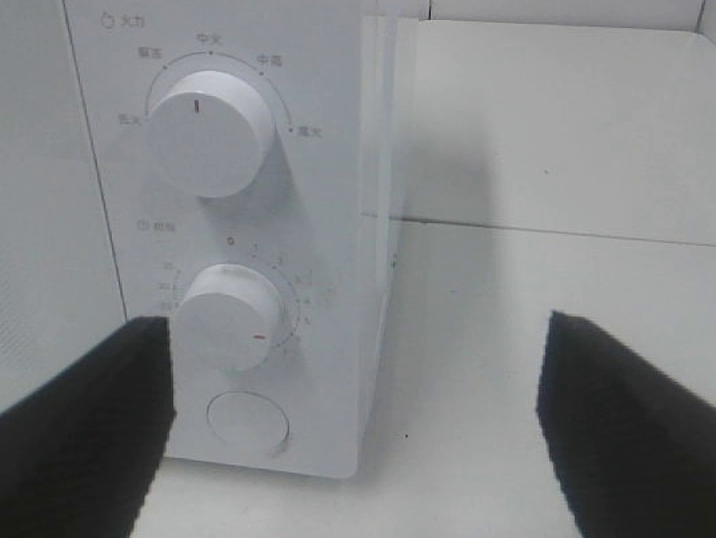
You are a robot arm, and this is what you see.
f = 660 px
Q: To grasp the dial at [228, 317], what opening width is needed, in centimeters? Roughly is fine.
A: About 3 centimeters
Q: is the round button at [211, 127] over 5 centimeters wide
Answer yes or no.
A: No
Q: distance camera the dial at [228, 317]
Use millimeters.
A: About 236 millimeters
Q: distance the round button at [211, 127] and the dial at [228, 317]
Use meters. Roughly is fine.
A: About 0.07 meters
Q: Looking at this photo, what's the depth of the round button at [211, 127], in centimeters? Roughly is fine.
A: About 20 centimeters
